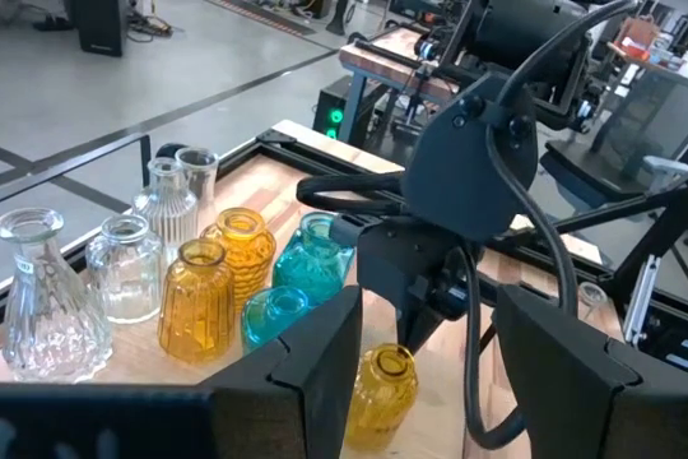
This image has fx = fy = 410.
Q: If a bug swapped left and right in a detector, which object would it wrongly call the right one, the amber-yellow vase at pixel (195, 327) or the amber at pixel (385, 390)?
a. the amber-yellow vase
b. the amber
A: a.
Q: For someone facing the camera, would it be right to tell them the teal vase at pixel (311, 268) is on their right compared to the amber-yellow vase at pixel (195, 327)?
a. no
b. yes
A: a.
